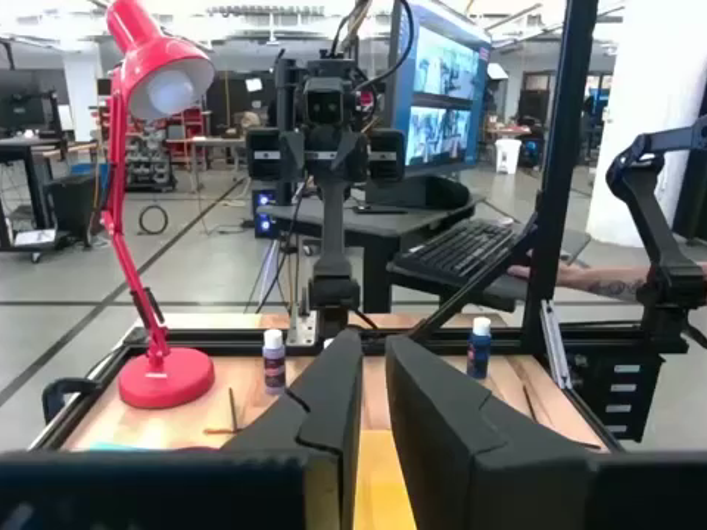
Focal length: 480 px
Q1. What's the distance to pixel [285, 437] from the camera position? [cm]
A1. ~6.1 centimetres

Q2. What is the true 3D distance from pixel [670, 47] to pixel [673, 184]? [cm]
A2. ~91.4 centimetres

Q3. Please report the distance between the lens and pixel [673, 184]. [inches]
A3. ~135.4 inches

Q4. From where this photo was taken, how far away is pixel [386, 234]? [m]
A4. ~1.078 metres

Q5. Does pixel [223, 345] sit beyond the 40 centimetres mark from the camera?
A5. yes

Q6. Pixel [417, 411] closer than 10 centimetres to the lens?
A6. yes

